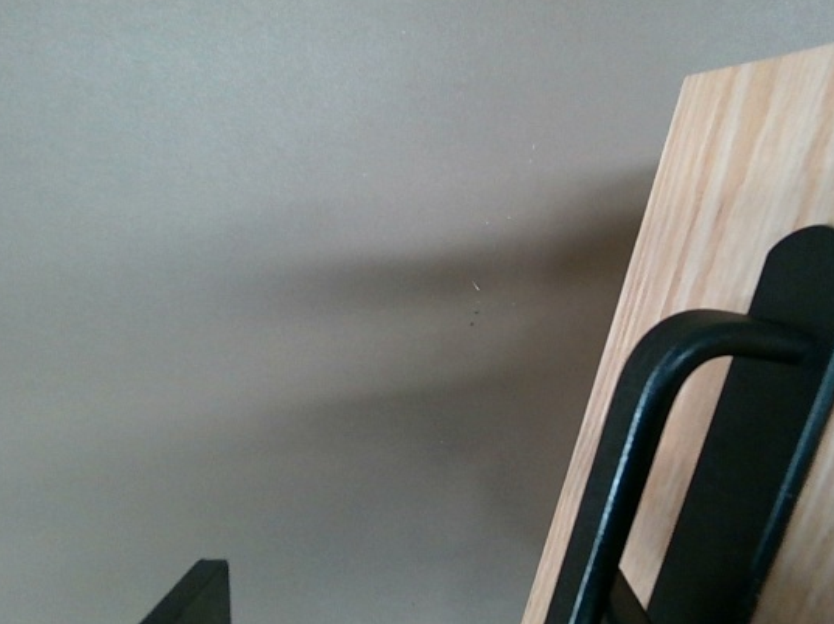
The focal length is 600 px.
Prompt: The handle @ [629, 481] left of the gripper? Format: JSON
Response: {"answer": false}

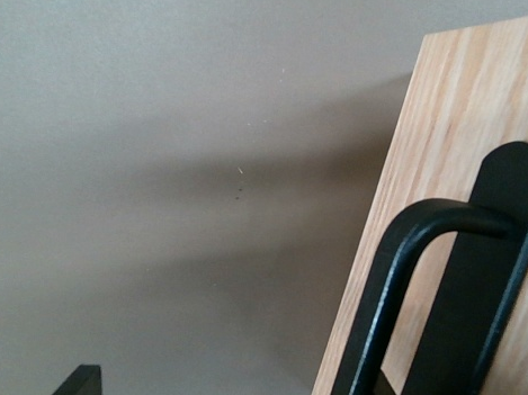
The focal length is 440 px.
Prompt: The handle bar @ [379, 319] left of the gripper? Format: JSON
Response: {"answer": false}

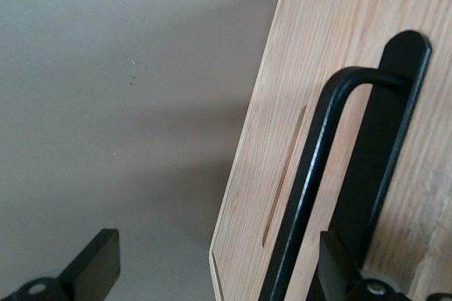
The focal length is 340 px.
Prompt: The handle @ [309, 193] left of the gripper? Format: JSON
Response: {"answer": false}

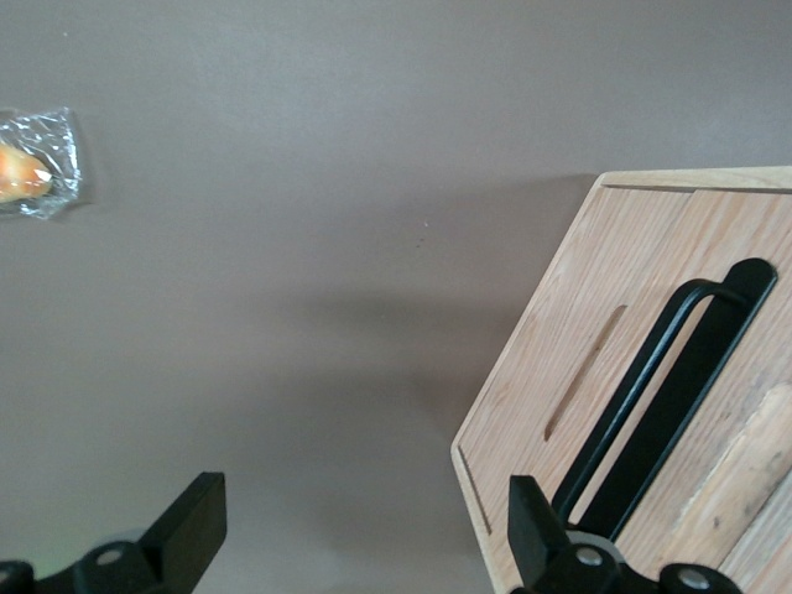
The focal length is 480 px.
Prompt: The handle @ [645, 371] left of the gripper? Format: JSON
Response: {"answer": false}

